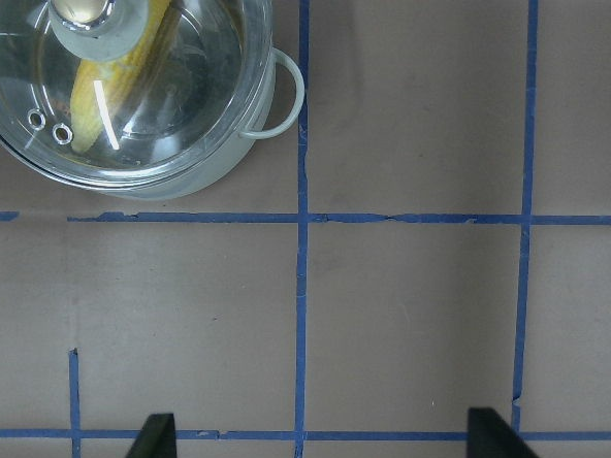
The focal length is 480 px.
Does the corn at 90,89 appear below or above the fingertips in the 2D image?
above

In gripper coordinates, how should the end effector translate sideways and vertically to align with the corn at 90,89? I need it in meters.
left: 0.178 m / up: 0.165 m

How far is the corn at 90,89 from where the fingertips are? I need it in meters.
0.363 m

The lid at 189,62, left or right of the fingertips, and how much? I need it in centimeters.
left: 10.2 cm

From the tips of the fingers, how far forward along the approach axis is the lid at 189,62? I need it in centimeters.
32.2 cm

